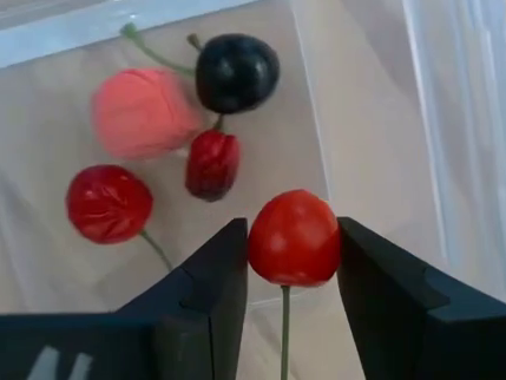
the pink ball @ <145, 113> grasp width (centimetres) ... 3
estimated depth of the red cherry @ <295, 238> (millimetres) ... 92
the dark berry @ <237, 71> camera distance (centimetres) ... 11
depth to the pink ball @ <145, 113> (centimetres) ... 11
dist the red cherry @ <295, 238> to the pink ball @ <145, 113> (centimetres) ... 5
